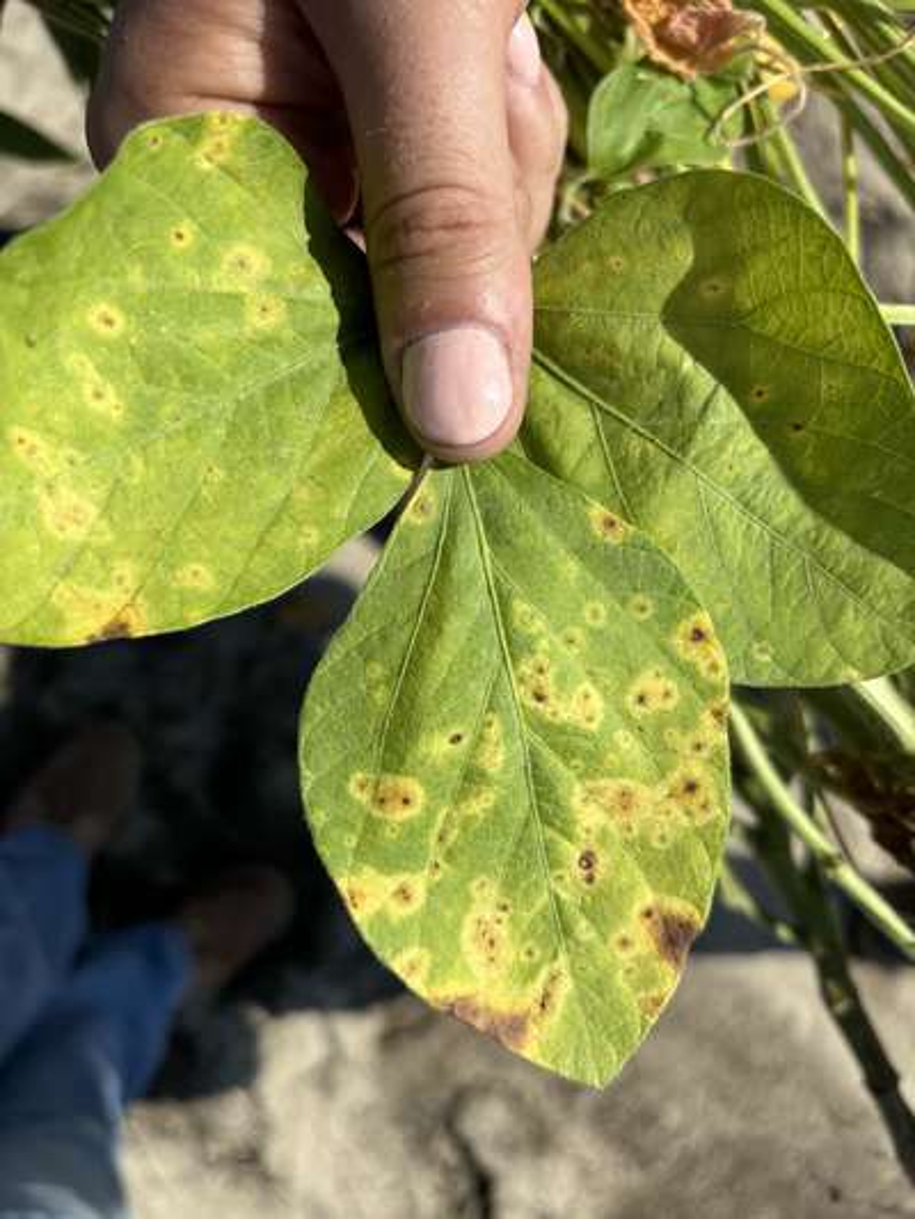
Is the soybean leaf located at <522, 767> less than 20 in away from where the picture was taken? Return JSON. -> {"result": true}
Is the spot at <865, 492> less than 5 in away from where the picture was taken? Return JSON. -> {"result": false}
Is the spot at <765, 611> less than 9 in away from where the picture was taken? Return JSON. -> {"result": false}
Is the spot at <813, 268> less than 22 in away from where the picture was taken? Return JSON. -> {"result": true}
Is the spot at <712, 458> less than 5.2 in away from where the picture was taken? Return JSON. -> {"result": false}
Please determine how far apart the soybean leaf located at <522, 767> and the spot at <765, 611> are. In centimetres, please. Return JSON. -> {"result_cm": 3.8}
